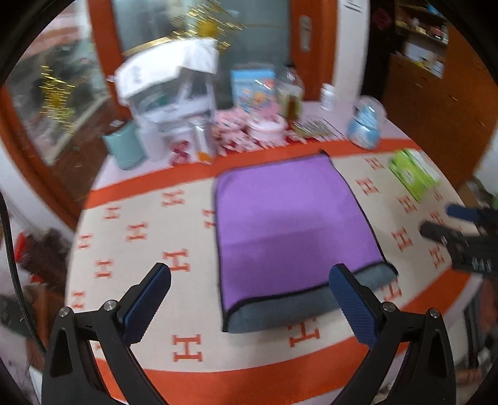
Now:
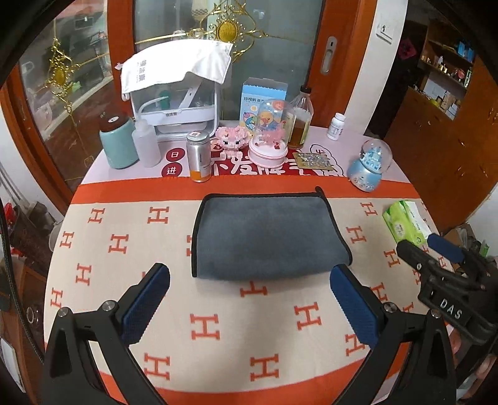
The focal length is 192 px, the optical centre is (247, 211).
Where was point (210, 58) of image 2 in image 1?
[197, 52]
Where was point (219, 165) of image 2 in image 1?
[225, 147]
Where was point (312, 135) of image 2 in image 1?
[307, 109]
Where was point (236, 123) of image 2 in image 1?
[232, 108]
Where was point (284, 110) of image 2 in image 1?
[275, 87]
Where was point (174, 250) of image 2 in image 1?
[194, 225]
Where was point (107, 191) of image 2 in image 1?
[119, 189]
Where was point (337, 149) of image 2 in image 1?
[333, 117]
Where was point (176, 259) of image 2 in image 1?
[197, 233]
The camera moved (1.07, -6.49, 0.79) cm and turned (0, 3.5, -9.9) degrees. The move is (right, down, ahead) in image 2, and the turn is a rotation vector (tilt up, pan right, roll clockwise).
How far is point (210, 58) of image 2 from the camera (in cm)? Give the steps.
In image 1: (197, 52)
Lens distortion: too large to triangulate
Estimated depth ≈ 34.3 cm
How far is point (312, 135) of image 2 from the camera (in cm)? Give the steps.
In image 1: (307, 109)
Lens distortion: too large to triangulate
Estimated depth ≈ 63.3 cm
